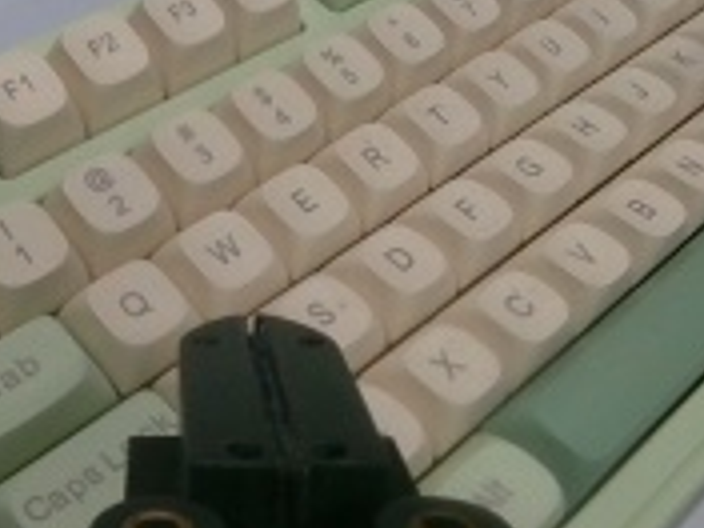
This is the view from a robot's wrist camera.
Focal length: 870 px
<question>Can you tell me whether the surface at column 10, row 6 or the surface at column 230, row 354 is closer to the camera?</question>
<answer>The surface at column 230, row 354</answer>
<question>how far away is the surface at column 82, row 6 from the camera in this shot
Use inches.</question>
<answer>8.9 inches</answer>
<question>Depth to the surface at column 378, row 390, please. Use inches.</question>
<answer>5.3 inches</answer>
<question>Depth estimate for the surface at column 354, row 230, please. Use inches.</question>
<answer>6.3 inches</answer>
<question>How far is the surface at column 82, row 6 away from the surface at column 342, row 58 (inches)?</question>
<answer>3.5 inches</answer>
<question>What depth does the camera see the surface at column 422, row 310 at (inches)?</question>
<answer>6.0 inches</answer>
